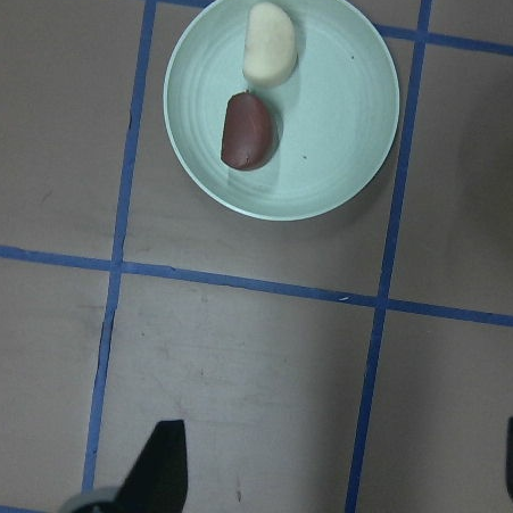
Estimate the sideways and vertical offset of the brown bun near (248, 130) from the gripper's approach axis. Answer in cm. left by 5.7 cm, up by 12.0 cm
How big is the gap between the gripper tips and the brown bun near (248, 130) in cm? 31.3 cm
